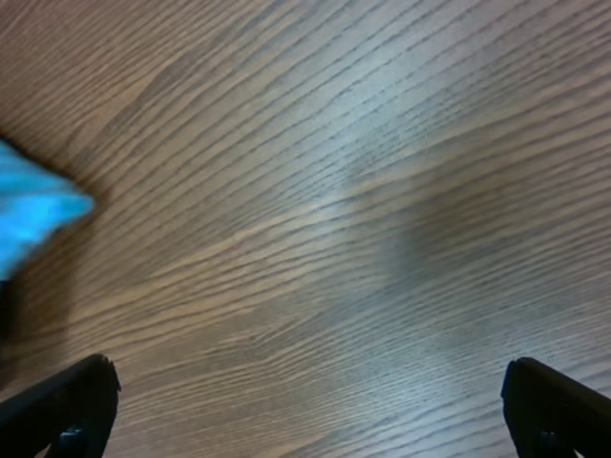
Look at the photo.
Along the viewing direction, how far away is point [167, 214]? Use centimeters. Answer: The camera is 29.8 centimeters from point [167, 214].
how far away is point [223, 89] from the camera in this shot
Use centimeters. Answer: Looks like 26.7 centimeters.
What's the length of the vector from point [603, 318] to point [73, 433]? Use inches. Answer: It's about 10.9 inches.
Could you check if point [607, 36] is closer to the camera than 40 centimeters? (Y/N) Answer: Y
